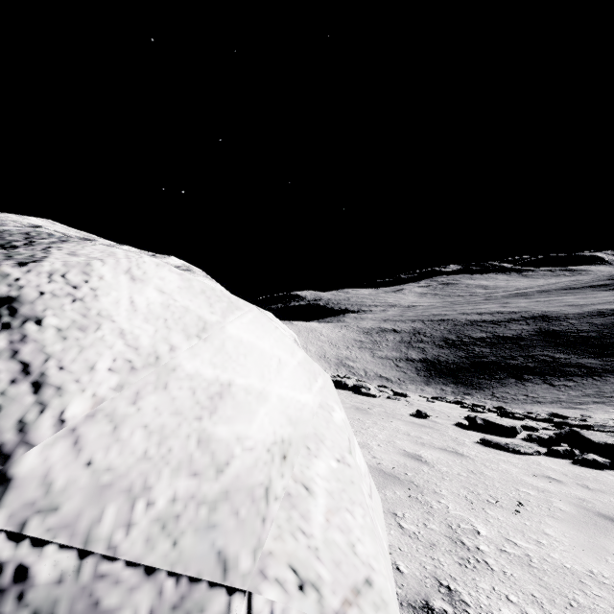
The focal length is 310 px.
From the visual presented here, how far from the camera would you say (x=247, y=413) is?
1270mm

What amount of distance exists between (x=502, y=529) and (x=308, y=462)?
301cm

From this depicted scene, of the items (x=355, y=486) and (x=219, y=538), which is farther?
(x=355, y=486)

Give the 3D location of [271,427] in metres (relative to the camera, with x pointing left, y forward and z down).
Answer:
(0.15, 1.30, 0.51)

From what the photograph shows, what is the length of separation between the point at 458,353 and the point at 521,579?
8169cm

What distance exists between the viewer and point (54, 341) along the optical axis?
1.16 metres

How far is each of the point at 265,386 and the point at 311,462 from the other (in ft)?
1.27

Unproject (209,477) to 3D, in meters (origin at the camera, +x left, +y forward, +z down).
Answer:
(0.33, 1.03, 0.57)

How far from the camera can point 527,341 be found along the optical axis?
7288 centimetres

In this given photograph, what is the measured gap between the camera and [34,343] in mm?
1114

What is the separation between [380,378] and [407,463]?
64431 millimetres

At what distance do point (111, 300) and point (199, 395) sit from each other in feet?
2.14

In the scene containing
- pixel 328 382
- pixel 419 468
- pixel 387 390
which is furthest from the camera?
pixel 387 390

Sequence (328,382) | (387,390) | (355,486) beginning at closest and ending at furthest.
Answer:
(355,486), (328,382), (387,390)

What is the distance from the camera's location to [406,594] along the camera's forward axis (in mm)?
2025

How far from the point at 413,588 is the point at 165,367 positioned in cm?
226

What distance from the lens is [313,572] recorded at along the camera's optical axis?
1.02 metres

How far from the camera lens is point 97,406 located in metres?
1.04

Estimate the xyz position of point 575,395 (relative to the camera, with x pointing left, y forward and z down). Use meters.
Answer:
(-37.45, 42.88, 12.39)

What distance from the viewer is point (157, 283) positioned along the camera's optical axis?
167 cm

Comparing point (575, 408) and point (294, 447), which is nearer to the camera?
point (294, 447)

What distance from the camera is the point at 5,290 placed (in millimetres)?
1219

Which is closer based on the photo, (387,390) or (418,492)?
(418,492)
